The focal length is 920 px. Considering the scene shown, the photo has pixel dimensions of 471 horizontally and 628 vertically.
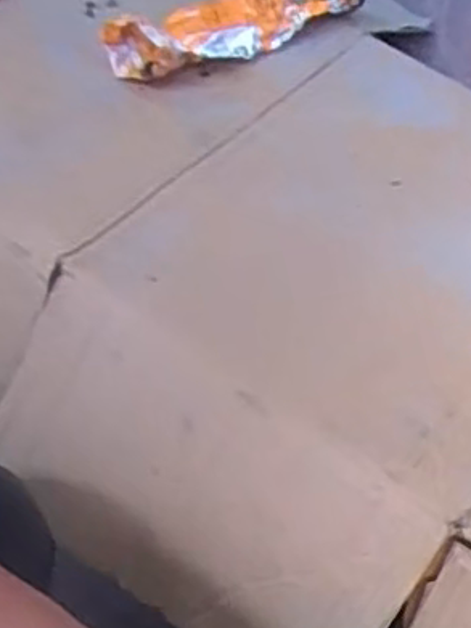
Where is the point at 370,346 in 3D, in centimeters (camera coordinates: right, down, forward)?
(7.7, 1.8, 52.0)

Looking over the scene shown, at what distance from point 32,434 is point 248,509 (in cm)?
14.0

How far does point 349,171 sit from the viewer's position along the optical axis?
2.031 ft

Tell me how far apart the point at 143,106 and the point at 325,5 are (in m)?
0.16

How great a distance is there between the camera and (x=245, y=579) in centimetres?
49.1

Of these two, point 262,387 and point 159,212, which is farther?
point 159,212

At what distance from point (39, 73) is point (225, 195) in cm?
15.9

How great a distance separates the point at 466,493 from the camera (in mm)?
459

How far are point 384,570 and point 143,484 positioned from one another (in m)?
0.15

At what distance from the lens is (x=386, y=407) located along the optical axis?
0.49 meters

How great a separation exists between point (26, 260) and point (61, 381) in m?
0.07

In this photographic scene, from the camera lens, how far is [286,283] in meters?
0.55

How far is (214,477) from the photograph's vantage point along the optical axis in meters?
0.51

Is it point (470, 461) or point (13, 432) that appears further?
point (13, 432)

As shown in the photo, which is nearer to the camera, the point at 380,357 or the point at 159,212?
the point at 380,357

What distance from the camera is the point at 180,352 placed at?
0.52 m

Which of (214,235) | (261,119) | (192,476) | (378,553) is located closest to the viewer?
(378,553)

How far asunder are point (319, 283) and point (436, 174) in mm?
133

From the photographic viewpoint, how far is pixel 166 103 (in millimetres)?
643

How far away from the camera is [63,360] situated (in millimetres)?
542

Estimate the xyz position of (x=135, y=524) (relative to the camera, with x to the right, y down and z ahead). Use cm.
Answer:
(-5.7, 12.0, 52.0)

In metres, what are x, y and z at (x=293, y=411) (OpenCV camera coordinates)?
(0.031, 0.053, 0.492)

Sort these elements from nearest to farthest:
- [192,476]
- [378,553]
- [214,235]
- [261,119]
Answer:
1. [378,553]
2. [192,476]
3. [214,235]
4. [261,119]
